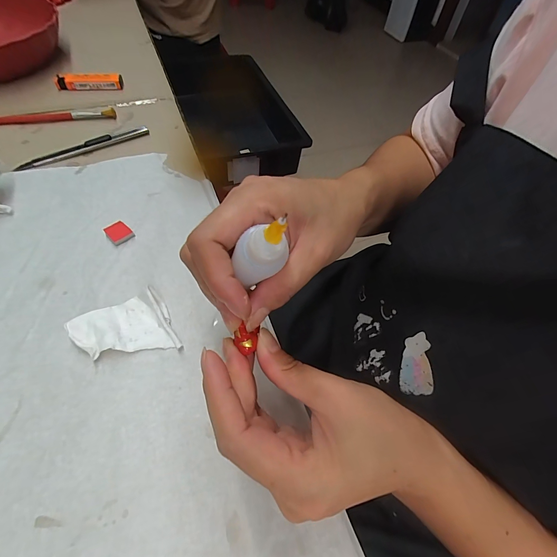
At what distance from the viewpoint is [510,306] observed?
16.1cm

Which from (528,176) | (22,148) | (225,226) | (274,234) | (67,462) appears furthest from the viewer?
(22,148)

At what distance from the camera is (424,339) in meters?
0.21

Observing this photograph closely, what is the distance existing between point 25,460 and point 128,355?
0.253ft

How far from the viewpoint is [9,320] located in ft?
0.77

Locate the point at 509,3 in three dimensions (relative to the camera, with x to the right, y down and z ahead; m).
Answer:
(1.430, -1.699, 1.893)

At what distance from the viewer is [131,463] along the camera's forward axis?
0.19 meters

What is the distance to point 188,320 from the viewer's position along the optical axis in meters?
0.24

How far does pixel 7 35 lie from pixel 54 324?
56.4cm

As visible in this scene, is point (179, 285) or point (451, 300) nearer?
point (451, 300)

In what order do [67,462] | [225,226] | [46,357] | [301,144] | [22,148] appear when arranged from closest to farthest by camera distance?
[225,226] < [67,462] < [46,357] < [22,148] < [301,144]

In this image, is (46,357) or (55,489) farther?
(46,357)

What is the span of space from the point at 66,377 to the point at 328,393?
18.1cm

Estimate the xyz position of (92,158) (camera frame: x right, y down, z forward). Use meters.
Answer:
(-0.205, -0.133, 0.347)

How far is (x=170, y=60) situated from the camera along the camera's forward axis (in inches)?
33.33

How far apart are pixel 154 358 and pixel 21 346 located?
0.10 metres

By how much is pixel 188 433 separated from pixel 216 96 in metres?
0.94

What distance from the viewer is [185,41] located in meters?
0.90

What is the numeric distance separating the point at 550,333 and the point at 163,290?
0.25m

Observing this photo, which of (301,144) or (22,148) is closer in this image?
(22,148)

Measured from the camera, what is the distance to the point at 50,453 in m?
0.19

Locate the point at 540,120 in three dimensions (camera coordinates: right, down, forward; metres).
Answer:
(0.147, -0.089, 0.171)

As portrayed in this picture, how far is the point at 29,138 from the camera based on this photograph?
0.37m
